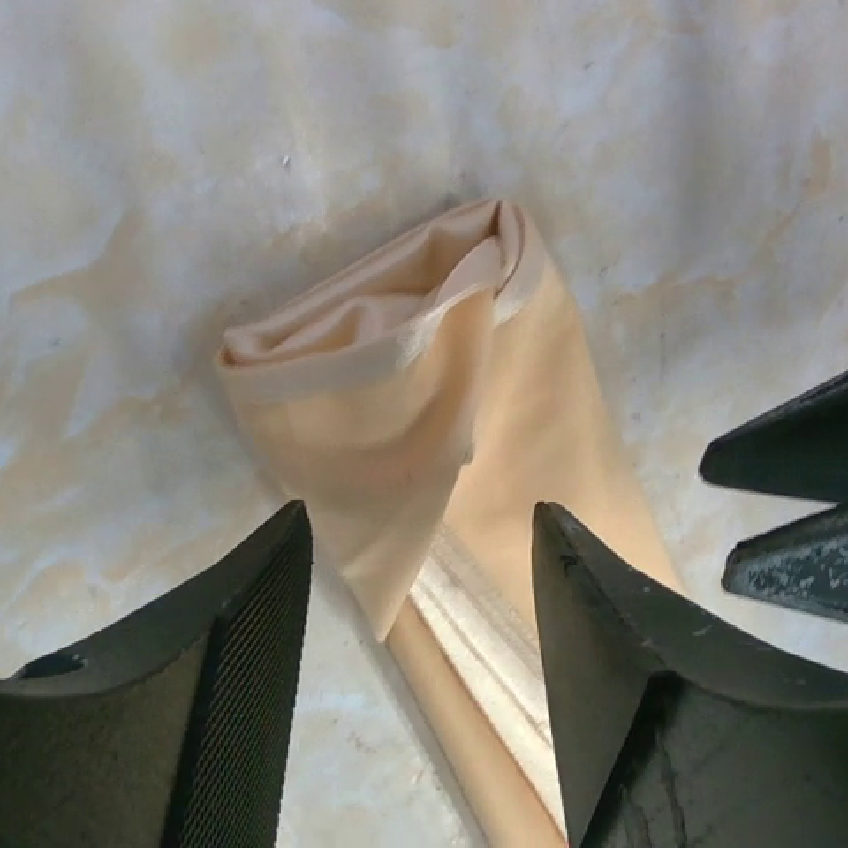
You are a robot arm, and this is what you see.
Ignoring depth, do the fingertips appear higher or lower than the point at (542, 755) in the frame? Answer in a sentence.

The fingertips are higher in the frame.

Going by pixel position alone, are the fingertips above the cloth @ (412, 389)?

No.

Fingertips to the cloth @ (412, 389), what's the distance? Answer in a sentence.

I'd put it at 2.6cm.

